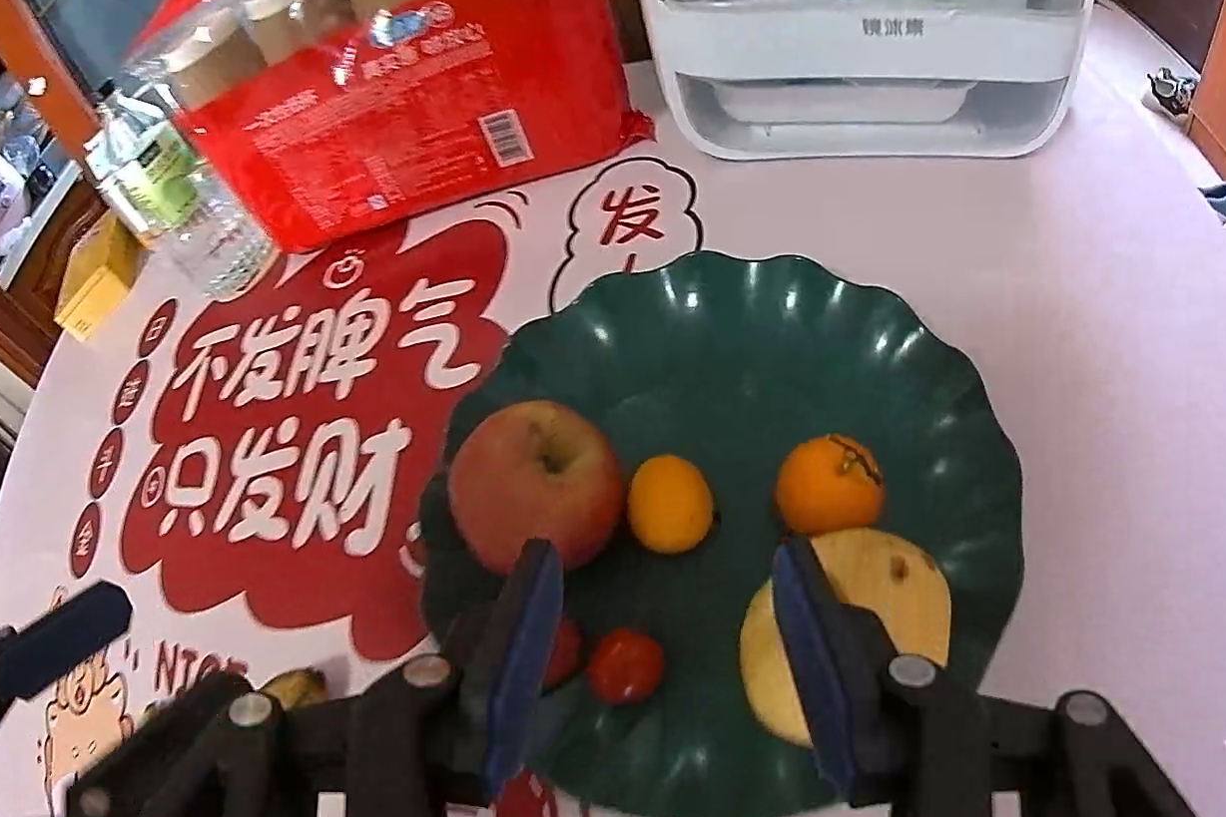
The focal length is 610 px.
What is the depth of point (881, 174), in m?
0.336
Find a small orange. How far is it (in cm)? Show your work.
Pixel: (827, 485)
Opposite edges: (774, 492), (882, 475)
Apparent span = sqrt((882 - 774)**2 + (492 - 475)**2) = 109 px
Actual span ~ 4.0 cm
Distance = focal length * actual span / apparent span = 610 * 4.0 / 109 = 22.4 cm
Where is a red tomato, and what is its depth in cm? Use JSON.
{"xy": [627, 660], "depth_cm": 19.7}
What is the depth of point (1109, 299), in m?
0.266
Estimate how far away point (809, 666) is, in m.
0.089
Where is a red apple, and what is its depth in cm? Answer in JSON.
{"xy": [539, 472], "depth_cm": 20.5}
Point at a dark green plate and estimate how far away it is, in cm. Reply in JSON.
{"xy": [711, 359], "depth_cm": 27.5}
